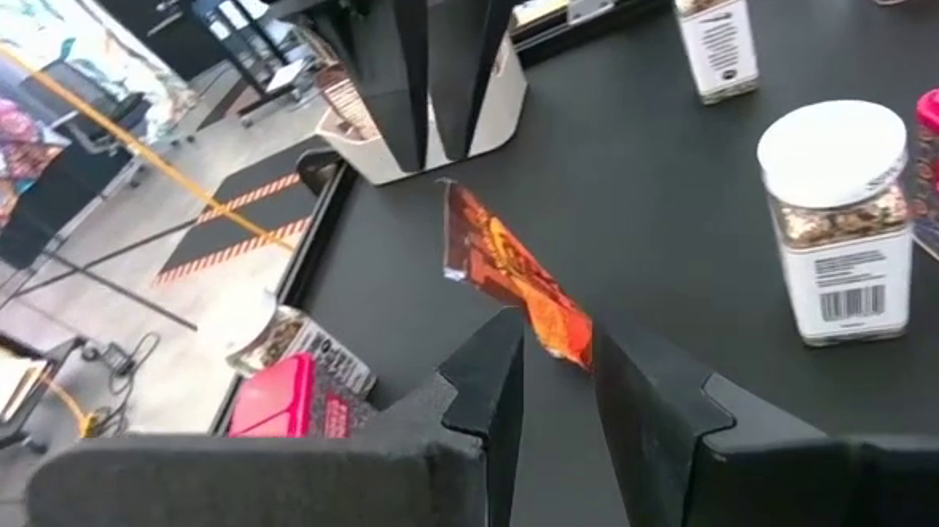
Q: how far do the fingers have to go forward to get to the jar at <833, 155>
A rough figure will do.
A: 82 millimetres
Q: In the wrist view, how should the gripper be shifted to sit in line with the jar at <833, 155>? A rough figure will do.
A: 101 millimetres right; 24 millimetres up
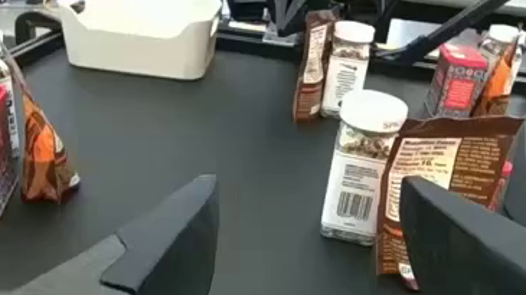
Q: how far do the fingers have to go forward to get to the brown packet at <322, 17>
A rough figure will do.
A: 426 millimetres
